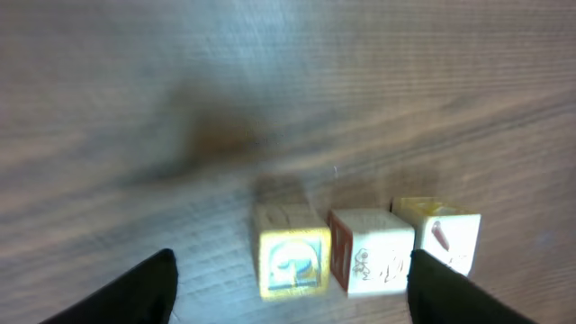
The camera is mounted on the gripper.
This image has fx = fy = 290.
<question>Would the hand remain short of the small wooden block located at (294, 238) following a 2 inches forward move along its axis?</question>
<answer>no</answer>
